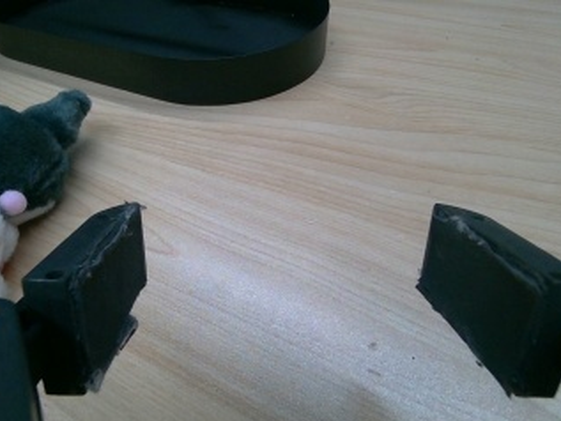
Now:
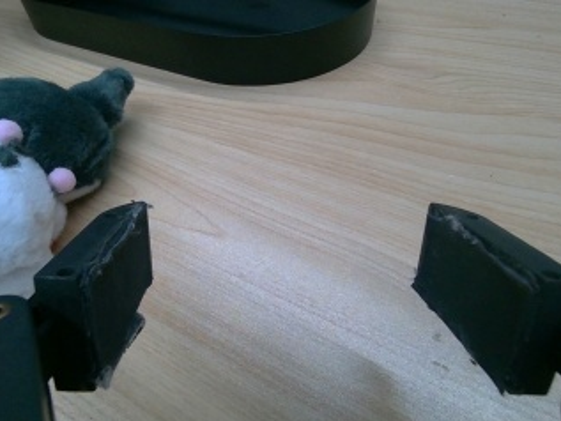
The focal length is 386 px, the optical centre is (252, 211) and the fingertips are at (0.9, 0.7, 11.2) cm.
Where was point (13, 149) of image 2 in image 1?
out of view
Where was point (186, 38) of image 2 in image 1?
[143, 59]
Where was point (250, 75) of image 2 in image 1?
[209, 95]
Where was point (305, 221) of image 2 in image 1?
[252, 238]
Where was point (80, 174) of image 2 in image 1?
[32, 196]
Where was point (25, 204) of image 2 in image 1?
out of view
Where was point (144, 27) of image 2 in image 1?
[102, 49]
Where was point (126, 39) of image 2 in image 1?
[85, 60]
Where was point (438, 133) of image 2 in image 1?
[381, 150]
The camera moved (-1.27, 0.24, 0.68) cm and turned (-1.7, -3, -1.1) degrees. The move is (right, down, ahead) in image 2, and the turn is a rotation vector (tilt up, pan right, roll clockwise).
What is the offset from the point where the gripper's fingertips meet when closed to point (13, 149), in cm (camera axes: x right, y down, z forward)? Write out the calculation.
Same point in image 1: out of view, so can't triangulate
Depth: about 13.3 cm
Right of the camera = (x - centre x) * depth / focal length = (13 - 252) * 13.3 / 386 = -8.2 cm
Down from the camera = (y - centre y) * depth / focal length = (149 - 211) * 13.3 / 386 = -2.1 cm
From the fingertips = (right, down, depth) - fingertips = (-8.2, -2.1, 13.3) - (0.9, 0.7, 11.2) = (-9.1, -2.8, 2.1) cm
Would closing now pinch that exact spot? no
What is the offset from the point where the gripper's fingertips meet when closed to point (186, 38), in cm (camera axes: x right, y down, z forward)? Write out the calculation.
Same point in image 1: (143, 59)
Lens distortion: small
Corrected for the turn = (143, 59) rotated by (1.7, 3, 1.1) degrees = (166, 46)
Parallax in x = 166 - 186 = -20 px
Pixels from centre = 166 - 252 = -86 px
Depth = (focal length * move right - pixels from centre * move ahead) / parallax = (386 * (-1.27) - (-86) * 0.68) / (-20) = (-490.22 - (-58.48)) / (-20) = -431.74 / (-20) = 21.6 cm
Right of the camera = (x - centre x) * depth / focal length = (186 - 252) * 21.6 / 386 = -3.7 cm
Down from the camera = (y - centre y) * depth / focal length = (38 - 211) * 21.6 / 386 = -9.7 cm
From the fingertips = (right, down, depth) - fingertips = (-3.7, -9.7, 21.6) - (0.9, 0.7, 11.2) = (-4.6, -10.4, 10.4) cm
Would closing now pinch that exact spot? no
